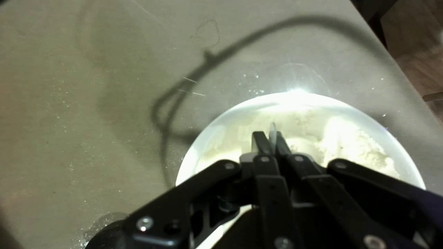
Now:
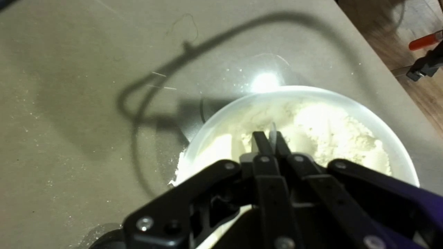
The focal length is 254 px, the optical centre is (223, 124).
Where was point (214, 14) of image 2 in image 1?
[237, 21]
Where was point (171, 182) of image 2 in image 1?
[177, 179]
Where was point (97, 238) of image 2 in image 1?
[105, 225]
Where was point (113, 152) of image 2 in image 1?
[130, 145]
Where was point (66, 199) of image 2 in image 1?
[83, 184]
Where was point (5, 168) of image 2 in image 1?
[36, 149]
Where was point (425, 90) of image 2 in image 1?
out of view
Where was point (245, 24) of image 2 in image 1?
[266, 32]
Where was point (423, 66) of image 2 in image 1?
out of view
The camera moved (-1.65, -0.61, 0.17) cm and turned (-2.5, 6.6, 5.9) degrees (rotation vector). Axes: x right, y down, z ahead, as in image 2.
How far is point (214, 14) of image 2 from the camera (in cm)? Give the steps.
In image 1: (237, 21)
Lens distortion: small
Corrected for the turn = (237, 21) rotated by (2.5, -6.6, -5.9) degrees = (196, 8)
Parallax in x = 196 − 214 = -18 px
Pixels from centre = 196 − 223 = -27 px
Depth = (focal length × move right − pixels from centre × move ahead) ÷ parallax = (254 × (-1.65) − (-27) × 0.17) ÷ (-18) = (-419.1 − (-4.59)) ÷ (-18) = -414.51 ÷ (-18) = 23.0 cm
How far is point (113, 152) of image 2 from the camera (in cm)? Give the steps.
In image 1: (130, 145)
Lens distortion: small
Corrected for the turn = (130, 145) rotated by (2.5, -6.6, -5.9) degrees = (98, 146)
Parallax in x = 98 − 113 = -15 px
Pixels from centre = 98 − 223 = -125 px
Depth = (focal length × move right − pixels from centre × move ahead) ÷ parallax = (254 × (-1.65) − (-125) × 0.17) ÷ (-15) = (-419.1 − (-21.25)) ÷ (-15) = -397.85 ÷ (-15) = 26.5 cm
